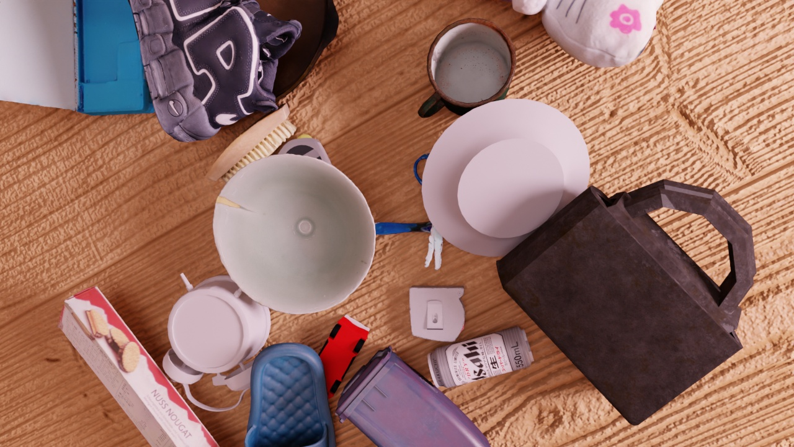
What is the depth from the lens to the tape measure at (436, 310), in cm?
62.7
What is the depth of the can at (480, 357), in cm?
61.0
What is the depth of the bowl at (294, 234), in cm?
62.1
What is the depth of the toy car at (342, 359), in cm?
64.4
